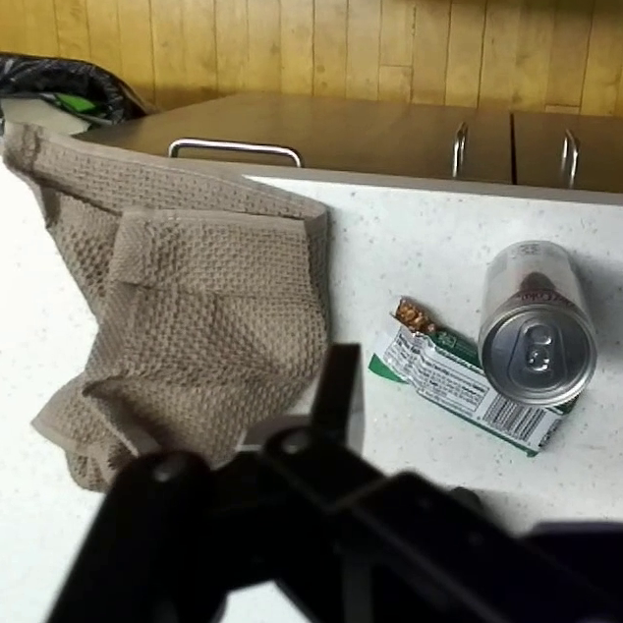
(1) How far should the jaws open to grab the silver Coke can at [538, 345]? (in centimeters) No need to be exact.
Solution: 5 centimeters
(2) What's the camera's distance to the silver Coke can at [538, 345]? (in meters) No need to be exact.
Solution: 0.34 meters
